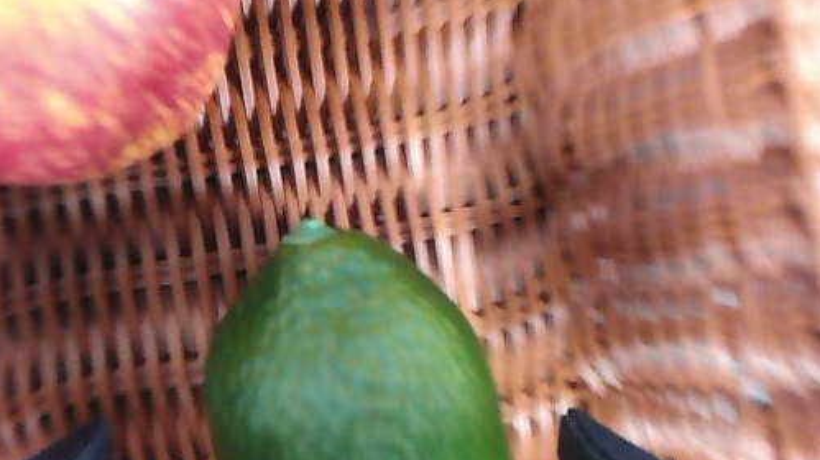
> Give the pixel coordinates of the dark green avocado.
(368, 452)
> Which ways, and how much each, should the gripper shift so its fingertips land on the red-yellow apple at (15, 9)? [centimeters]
left: 4.3 centimetres, then up: 6.7 centimetres, then back: 0.4 centimetres
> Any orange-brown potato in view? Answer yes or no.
no
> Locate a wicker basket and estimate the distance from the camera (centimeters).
(492, 140), 16.8 centimetres
